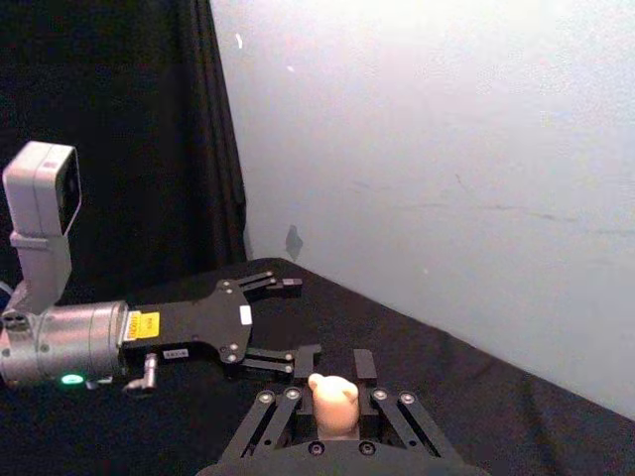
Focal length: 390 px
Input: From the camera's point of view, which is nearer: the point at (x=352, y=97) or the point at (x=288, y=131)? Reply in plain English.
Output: Pretty sure it's the point at (x=352, y=97).
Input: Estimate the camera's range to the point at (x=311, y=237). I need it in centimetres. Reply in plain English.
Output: Maybe 75.1 cm.
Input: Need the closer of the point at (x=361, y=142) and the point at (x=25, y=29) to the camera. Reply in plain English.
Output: Should be the point at (x=361, y=142).
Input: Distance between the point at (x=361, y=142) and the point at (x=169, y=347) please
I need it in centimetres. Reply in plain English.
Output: 40.3 cm or so.
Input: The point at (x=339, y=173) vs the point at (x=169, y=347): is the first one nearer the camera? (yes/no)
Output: No
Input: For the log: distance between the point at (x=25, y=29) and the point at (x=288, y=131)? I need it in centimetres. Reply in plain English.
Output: Best guess: 50.4 cm.
